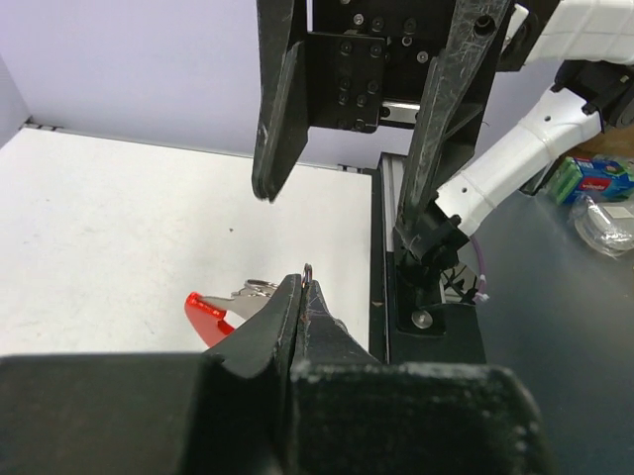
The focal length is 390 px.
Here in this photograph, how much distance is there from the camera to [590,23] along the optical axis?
0.997 feet

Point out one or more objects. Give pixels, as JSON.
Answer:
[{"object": "silver key", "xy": [252, 290]}, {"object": "keyring", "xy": [206, 312]}]

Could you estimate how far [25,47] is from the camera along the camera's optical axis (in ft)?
2.27

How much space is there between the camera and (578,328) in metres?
0.58

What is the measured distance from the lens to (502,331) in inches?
22.45

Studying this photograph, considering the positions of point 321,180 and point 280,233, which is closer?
point 280,233

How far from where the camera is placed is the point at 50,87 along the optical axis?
0.75 metres

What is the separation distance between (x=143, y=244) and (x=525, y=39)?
1.829 feet

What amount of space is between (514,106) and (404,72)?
2.104 feet

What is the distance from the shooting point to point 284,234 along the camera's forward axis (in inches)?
25.58

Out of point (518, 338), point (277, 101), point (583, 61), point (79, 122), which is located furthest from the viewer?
point (79, 122)

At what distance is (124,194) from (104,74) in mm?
244

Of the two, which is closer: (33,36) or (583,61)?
(583,61)

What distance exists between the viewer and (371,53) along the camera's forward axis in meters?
0.17

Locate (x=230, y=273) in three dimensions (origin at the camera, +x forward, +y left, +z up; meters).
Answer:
(0.589, 0.128, -0.048)

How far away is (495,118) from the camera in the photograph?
2.373 feet

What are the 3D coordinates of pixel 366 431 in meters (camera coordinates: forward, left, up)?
(0.030, -0.004, -0.015)

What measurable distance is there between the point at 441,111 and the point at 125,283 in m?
0.54
